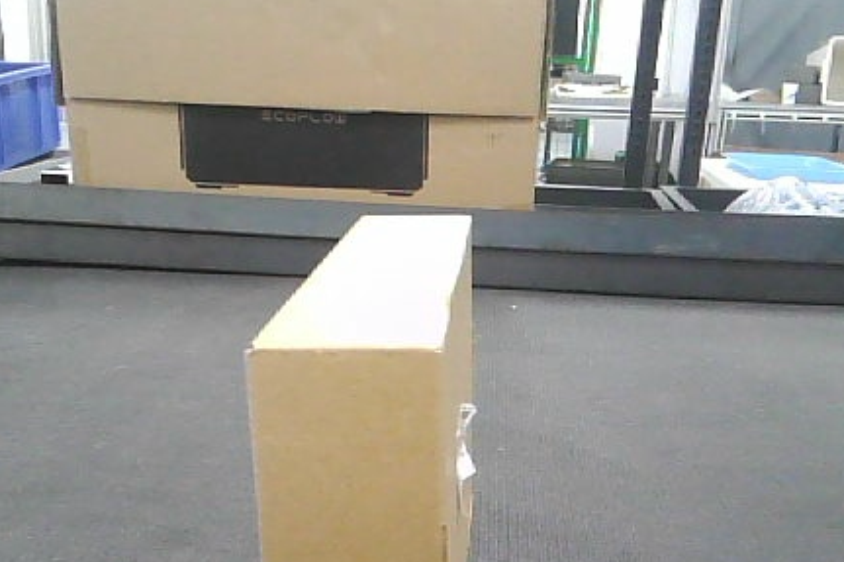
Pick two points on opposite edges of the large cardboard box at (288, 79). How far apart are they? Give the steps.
True size ≈ 45.7 cm
Edges: (62, 69), (546, 91)
Size in pixels = √((546 - 62)² + (91 - 69)²) = 484 px
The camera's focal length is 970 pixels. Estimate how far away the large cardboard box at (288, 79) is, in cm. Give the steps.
Distance from the camera = focal length × true size / size in pixels = 970 × 45.7 / 484 = 91.6 cm
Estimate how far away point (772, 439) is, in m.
0.604
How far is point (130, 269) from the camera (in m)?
0.978
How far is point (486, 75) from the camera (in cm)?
90.5
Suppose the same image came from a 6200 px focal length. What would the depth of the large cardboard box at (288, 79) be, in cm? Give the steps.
Distance from the camera = focal length × true size / size in pixels = 6200 × 45.7 / 484 = 585.4 cm
